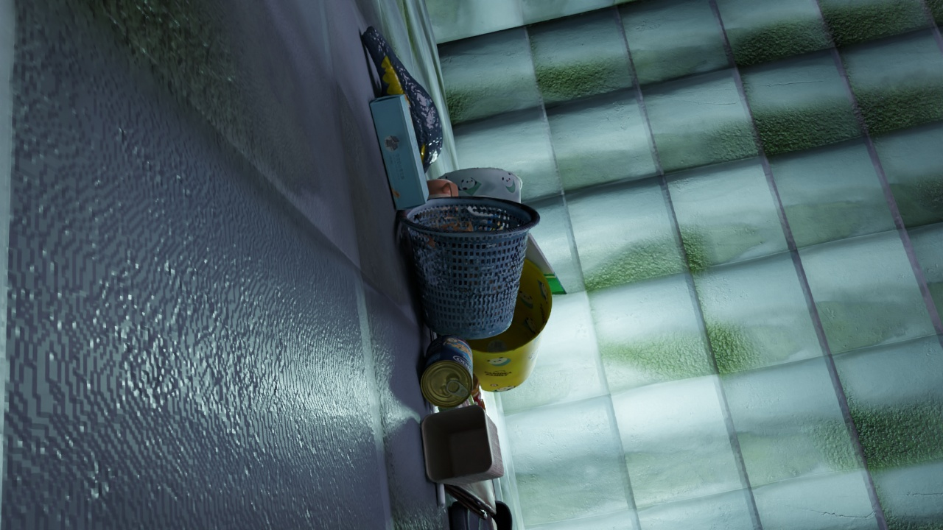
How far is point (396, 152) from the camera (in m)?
1.04
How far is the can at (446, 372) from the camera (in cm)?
102.2
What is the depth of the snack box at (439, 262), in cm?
124.7
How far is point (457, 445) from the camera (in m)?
0.89
